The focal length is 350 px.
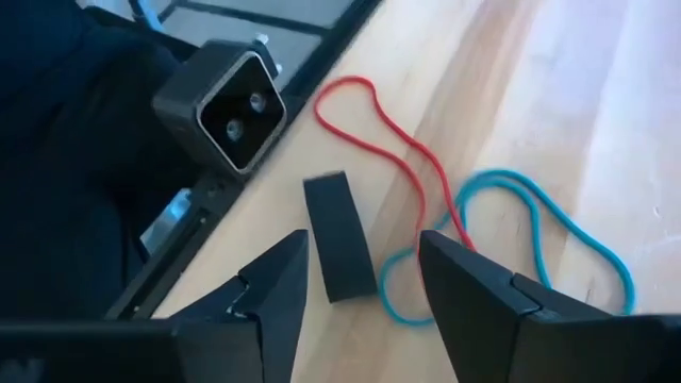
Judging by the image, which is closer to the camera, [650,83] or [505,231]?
[505,231]

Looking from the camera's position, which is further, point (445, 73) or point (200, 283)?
point (445, 73)

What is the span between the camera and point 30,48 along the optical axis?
43.1 centimetres

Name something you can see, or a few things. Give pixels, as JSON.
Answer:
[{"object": "wide black band", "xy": [338, 236]}, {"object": "red band", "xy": [372, 116]}, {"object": "blue band", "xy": [537, 242]}]

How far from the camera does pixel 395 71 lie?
19.8 centimetres

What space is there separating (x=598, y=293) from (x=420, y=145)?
9.1cm

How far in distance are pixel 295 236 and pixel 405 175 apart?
0.08 meters

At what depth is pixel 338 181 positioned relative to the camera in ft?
0.48

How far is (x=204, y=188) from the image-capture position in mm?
172

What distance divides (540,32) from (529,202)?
0.375 feet

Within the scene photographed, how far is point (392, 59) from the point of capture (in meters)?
0.20

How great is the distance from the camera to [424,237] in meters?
0.10

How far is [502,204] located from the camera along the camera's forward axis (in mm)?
148

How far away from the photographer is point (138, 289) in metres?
0.15

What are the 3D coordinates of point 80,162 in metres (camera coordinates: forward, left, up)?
(0.463, 0.348, 0.037)

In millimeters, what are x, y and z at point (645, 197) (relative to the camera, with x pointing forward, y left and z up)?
(140, -126, -3)

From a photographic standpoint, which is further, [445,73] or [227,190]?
[445,73]

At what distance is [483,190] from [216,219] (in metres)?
0.12
